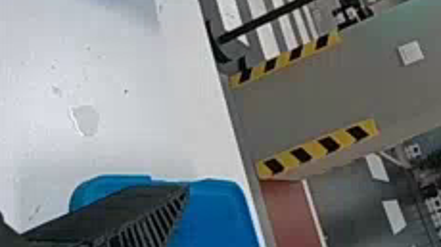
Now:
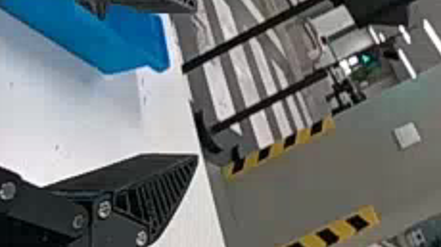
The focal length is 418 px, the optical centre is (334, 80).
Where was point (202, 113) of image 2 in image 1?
[209, 23]
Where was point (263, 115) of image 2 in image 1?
[270, 27]
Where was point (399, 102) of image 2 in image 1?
[405, 20]
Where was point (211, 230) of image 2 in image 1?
[225, 129]
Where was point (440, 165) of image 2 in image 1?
[440, 83]
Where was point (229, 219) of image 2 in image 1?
[237, 124]
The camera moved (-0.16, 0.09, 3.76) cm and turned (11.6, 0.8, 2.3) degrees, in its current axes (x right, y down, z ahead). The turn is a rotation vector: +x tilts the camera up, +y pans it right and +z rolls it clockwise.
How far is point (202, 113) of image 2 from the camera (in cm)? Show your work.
Same point in image 1: (209, 23)
Lens distortion: small
Without the rotation = (209, 23) rotated by (-11.6, -0.8, -2.3) degrees = (203, 113)
Shift in x = 203 − 202 = 1 px, too small to triangulate
Depth ≈ 282.2 cm
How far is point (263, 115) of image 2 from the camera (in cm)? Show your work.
Same point in image 1: (270, 27)
Lens distortion: small
Without the rotation = (270, 27) rotated by (-11.6, -0.8, -2.3) degrees = (264, 115)
Shift in x = 264 − 263 = 1 px, too small to triangulate
Depth ≈ 426.7 cm
